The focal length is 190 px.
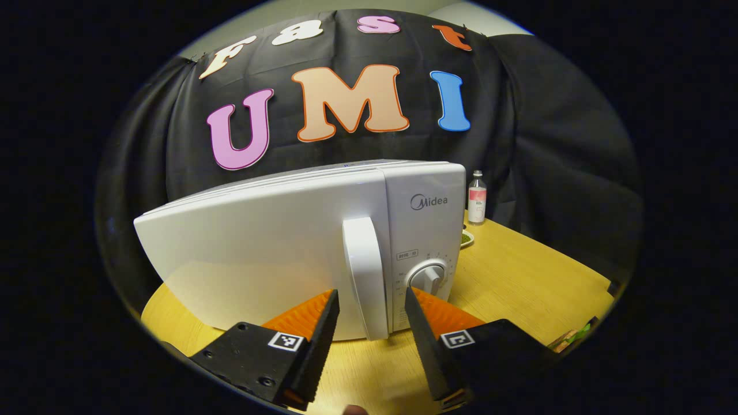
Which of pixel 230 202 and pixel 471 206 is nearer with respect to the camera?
pixel 230 202

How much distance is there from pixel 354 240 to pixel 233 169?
590 mm

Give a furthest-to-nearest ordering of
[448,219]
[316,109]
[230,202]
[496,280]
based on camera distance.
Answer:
[316,109] → [496,280] → [448,219] → [230,202]

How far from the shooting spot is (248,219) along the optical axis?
0.377 feet

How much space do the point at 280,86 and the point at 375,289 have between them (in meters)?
0.66

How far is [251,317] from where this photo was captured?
14.7cm

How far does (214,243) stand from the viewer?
0.12 m

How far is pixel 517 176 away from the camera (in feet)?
1.99

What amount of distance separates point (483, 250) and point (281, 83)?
792mm

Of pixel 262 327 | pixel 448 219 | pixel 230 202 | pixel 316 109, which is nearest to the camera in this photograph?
pixel 262 327

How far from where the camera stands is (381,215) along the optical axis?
12.7 cm

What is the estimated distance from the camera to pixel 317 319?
9.0 cm

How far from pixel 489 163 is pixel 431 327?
72.5cm

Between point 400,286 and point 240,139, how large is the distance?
633mm

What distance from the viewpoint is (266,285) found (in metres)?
0.14

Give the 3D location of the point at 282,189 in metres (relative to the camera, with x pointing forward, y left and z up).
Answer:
(0.116, 0.060, 0.018)

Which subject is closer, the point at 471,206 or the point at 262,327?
the point at 262,327

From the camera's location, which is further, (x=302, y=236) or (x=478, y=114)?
(x=478, y=114)

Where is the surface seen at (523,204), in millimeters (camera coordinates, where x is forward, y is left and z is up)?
(631, -707, 37)

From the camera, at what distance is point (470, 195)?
1.508ft

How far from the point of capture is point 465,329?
0.07 metres

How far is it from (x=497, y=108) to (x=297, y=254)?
0.85 metres

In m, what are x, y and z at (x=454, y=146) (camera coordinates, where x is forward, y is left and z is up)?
(0.539, -0.287, 0.252)
